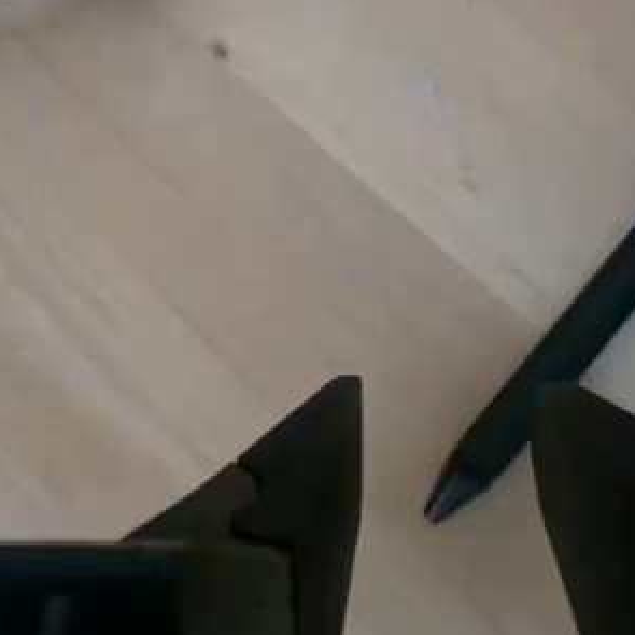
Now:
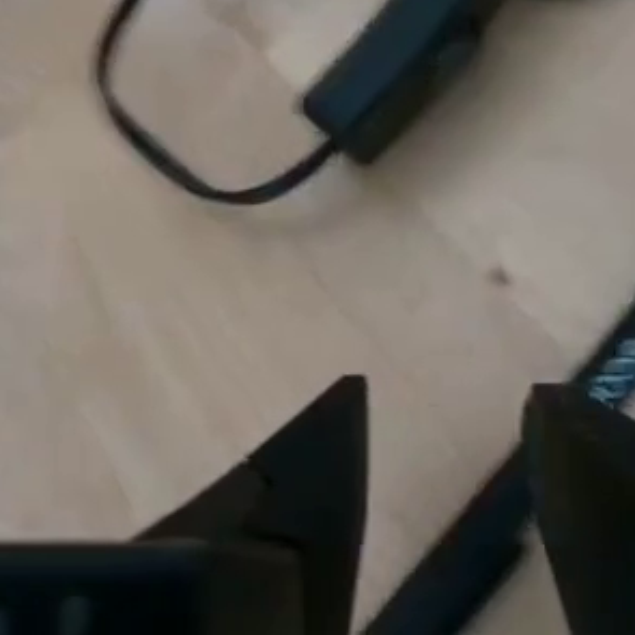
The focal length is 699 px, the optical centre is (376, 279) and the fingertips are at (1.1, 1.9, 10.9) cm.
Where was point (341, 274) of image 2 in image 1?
[77, 68]
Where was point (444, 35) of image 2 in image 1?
out of view
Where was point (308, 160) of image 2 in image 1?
out of view
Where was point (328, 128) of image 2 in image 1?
out of view
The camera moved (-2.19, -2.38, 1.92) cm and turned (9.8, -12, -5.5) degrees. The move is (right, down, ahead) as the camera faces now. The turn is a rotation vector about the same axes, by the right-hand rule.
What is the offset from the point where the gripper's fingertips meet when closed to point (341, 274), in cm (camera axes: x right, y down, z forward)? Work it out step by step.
Same point in image 1: (77, 68)
Lens distortion: small
Without the rotation = (77, 68) rotated by (-9.8, 12, 5.5) degrees = (259, 184)
Disparity in y = 184 − 274 = -90 px
Pixels from centre = 184 − 279 = -95 px
Depth = (focal length × move down − pixels from centre × move ahead) / disparity = (699 × (-2.38) − (-95) × 1.92) / (-90) = (-1663.62 − (-182.4)) / (-90) = -1481.22 / (-90) = 16.5 cm
Right of the camera = (x − centre x) × depth / focal length = (341 − 376) × 16.5 / 699 = -0.8 cm
Down from the camera = (y − centre y) × depth / focal length = (274 − 279) × 16.5 / 699 = -0.1 cm
Offset = (right, down, depth) − fingertips = (-0.8, -0.1, 16.5) − (1.1, 1.9, 10.9) = (-1.9, -2.0, 5.6) cm
Between the fingers? no
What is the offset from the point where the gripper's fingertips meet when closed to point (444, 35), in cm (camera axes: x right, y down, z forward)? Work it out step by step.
Same point in image 1: out of view, so can't triangulate
Depth ≈ 14.5 cm
Right of the camera = (x − centre x) × depth / focal length = (444 − 376) × 14.5 / 699 = 1.4 cm
Down from the camera = (y − centre y) × depth / focal length = (35 − 279) × 14.5 / 699 = -5.1 cm
Offset = (right, down, depth) − fingertips = (1.4, -5.1, 14.5) − (1.1, 1.9, 10.9) = (0.3, -7.0, 3.6) cm
Between the fingers? no
